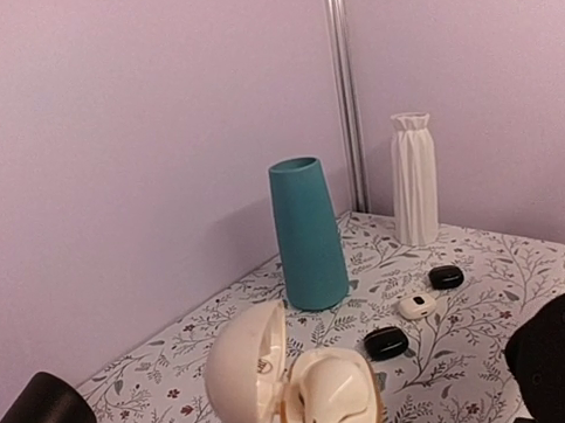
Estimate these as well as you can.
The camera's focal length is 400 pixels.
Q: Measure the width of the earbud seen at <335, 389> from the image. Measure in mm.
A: 14 mm.
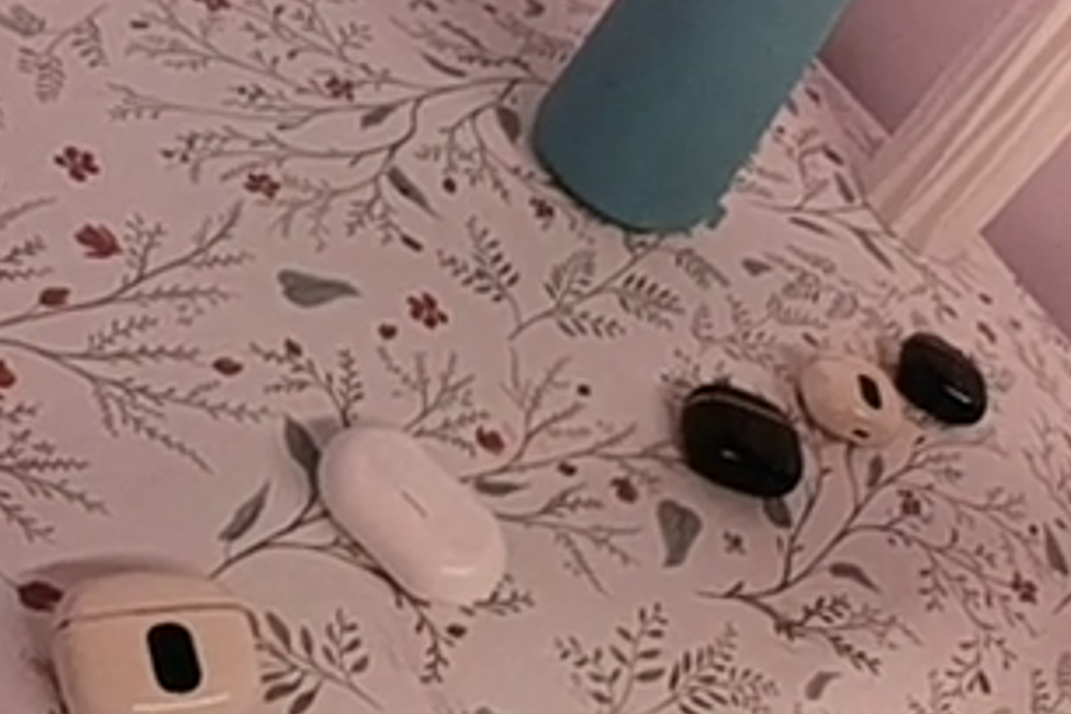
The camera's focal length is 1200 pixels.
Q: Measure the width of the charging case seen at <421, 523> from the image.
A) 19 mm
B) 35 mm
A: B
